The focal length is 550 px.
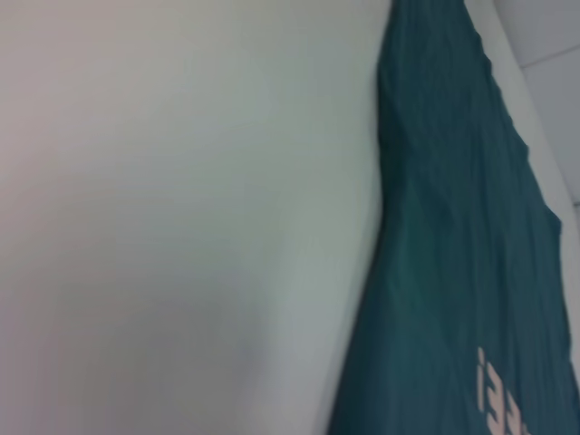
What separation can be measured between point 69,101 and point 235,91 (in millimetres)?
83

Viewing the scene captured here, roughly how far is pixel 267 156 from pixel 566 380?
1.881ft

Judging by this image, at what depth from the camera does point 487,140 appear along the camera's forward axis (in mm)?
604

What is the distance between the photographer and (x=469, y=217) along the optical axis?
1.540 ft

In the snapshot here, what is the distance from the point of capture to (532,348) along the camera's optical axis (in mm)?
542

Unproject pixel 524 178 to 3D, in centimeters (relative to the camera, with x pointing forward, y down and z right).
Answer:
(73.9, -5.7, 31.9)

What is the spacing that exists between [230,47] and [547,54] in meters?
0.935

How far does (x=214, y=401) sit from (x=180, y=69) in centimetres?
11.3

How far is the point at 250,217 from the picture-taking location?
0.210 m

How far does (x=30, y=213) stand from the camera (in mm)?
134

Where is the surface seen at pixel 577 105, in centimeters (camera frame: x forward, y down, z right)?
(105.1, -21.8, 55.3)

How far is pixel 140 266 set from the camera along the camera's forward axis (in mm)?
158

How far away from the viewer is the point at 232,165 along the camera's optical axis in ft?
0.683

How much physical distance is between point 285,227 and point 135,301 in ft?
0.291

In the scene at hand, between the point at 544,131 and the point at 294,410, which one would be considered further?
the point at 544,131

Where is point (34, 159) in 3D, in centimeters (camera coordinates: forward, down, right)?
(13.8, -1.5, -6.2)

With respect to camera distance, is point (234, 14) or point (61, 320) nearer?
point (61, 320)

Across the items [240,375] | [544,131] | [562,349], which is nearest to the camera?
[240,375]

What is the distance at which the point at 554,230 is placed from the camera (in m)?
0.823

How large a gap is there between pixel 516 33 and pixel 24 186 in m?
1.013

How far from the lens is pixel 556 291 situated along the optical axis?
73.6 centimetres

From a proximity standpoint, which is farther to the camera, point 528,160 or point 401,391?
point 528,160

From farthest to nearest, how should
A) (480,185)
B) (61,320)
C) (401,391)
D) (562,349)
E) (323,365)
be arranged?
(562,349) > (480,185) > (401,391) > (323,365) > (61,320)
